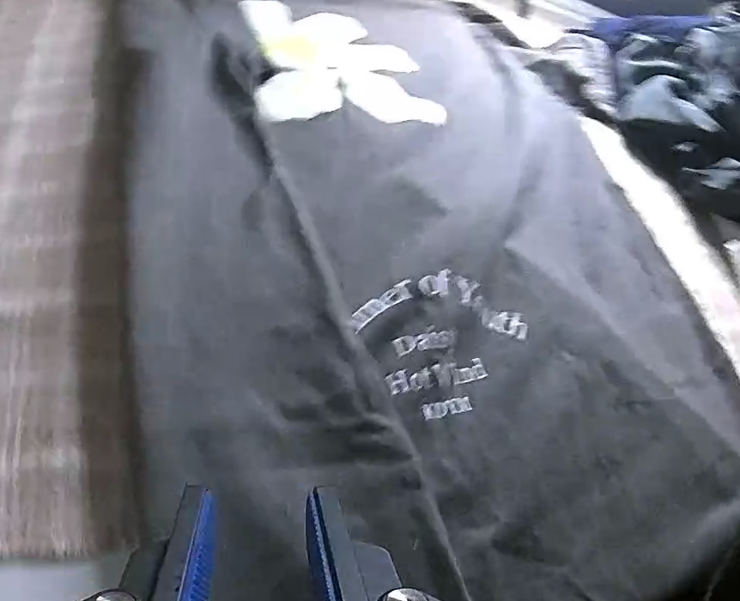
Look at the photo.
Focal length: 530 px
How far into the scene is the point at column 179, row 436, counting from the camera (inches)? Tell me briefly.
The point at column 179, row 436 sits about 6.1 in away.
nearer the camera? the point at column 19, row 298 or the point at column 429, row 305
Tell me briefly.
The point at column 19, row 298 sits closer.
Estimate how far from the lens the point at column 682, row 426 is. I need it in inches. Tell me briefly.
The camera is 9.7 in from the point at column 682, row 426.
What's the depth of the point at column 165, row 599 in this frame (inches)? Tell me briefly.
Close to 2.6 in.
Let me know the depth of the point at column 601, row 552. I need it in inches. Tell me briefly.
Approximately 7.4 in.
